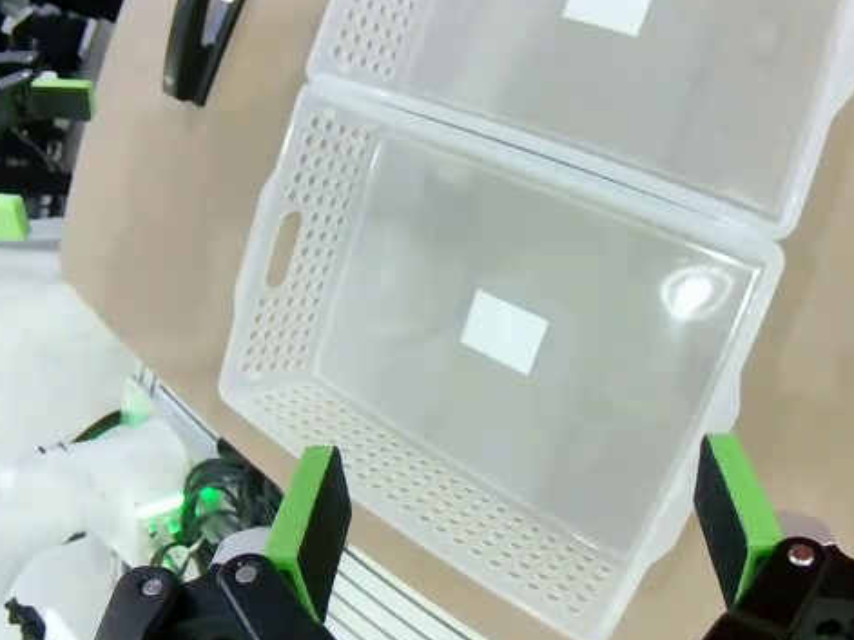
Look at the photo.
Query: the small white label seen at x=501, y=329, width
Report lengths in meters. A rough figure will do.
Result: 0.05 m
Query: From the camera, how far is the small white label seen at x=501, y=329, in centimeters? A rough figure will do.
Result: 39 cm
